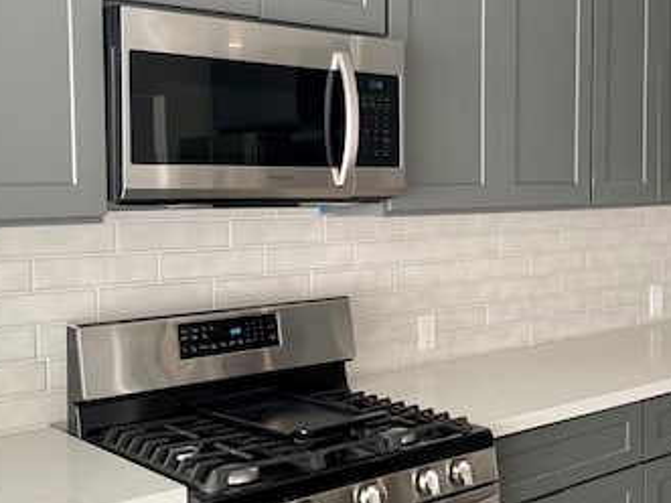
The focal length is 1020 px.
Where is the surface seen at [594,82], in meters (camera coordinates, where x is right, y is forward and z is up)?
(0.83, 3.19, 0.54)

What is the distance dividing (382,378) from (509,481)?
0.59 metres

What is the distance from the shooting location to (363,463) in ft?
6.92

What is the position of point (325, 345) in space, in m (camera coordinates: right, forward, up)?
(-0.03, 2.77, -0.25)

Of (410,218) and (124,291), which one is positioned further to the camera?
(410,218)

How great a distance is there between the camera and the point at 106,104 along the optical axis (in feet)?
7.09

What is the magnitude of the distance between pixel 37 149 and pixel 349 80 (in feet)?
2.46

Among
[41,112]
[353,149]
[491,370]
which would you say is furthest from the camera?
[491,370]

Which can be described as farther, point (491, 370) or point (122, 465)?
point (491, 370)

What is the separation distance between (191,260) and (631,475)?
1362mm

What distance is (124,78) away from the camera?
2137 mm

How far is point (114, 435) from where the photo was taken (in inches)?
91.8

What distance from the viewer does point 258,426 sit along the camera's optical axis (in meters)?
2.34

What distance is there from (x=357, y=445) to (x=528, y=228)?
4.82ft

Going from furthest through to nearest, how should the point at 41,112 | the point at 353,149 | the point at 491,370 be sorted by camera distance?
1. the point at 491,370
2. the point at 353,149
3. the point at 41,112

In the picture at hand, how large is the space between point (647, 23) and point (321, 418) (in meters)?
1.84

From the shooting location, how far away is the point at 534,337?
3.47 meters

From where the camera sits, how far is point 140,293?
2553 mm

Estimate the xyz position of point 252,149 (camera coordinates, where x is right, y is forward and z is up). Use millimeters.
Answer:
(-186, 2316, 232)

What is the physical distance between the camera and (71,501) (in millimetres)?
1872

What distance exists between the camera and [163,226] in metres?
2.59

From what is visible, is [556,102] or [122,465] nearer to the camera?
[122,465]

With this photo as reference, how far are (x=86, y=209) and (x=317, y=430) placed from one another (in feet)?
2.28
